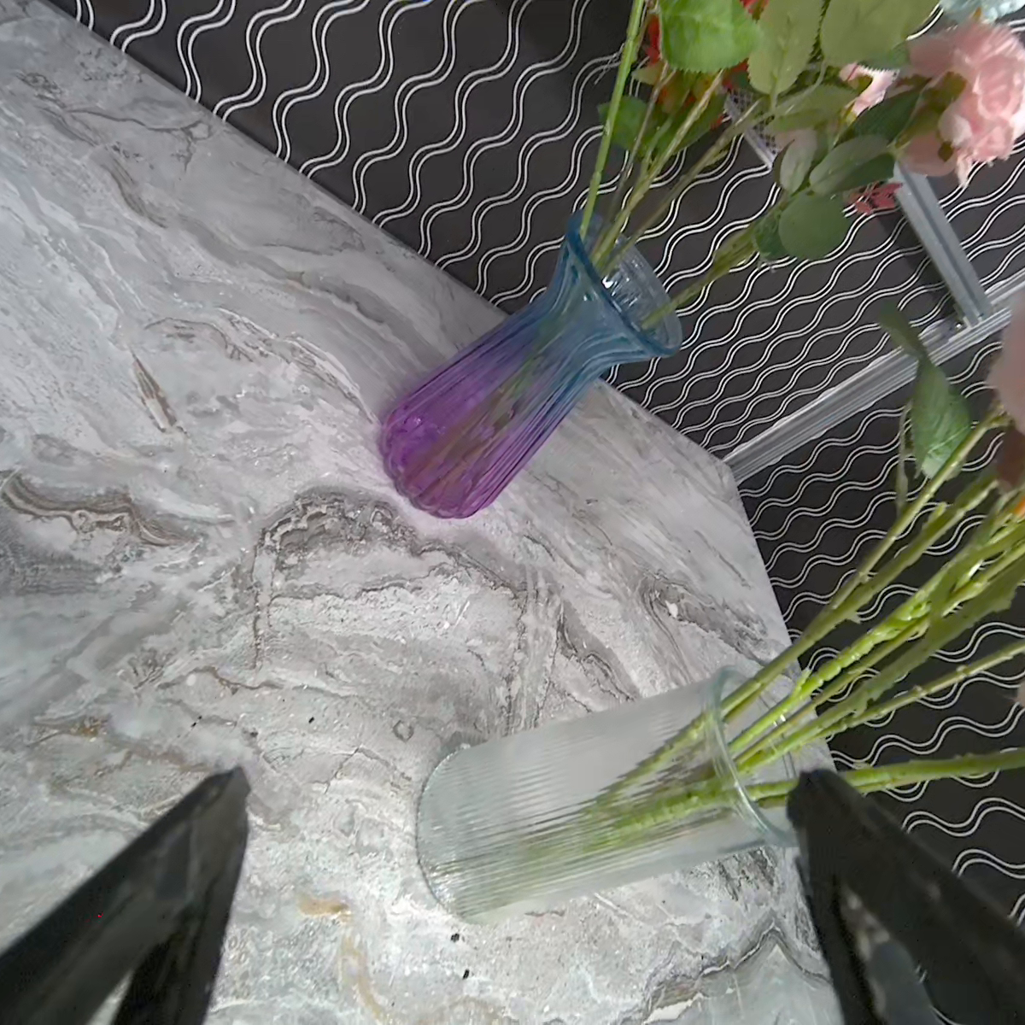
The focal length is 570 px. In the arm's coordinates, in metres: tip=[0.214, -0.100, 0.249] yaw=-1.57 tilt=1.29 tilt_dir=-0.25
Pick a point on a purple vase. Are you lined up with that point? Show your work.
Purple vase: pixel (467, 429)
Where the gripper would land, going straight down: (115, 947)
Error right in the picture ~ 0.085 m
Error up in the picture ~ 0.264 m
Picture right, in the arm's axes = (cos(yaw), sin(yaw)) = (cos(-1.57), sin(-1.57)) = (0.001, -1.000)
Picture up, in the arm's axes = (-sin(yaw), cos(yaw)) = (1.000, 0.001)
Move = error right * picture right + error up * picture up = 0.085 * (0.001, -1.000) + 0.264 * (1.000, 0.001) = (0.264, -0.085) m
Goal = tip + move = (0.214, -0.100) + (0.264, -0.085) = (0.478, -0.185) m
Length of the move = sqrt(0.264**2 + (-0.085)**2) = 0.277 m
Lined up (within 0.02 m)? 0.277 >= 0.02, so no
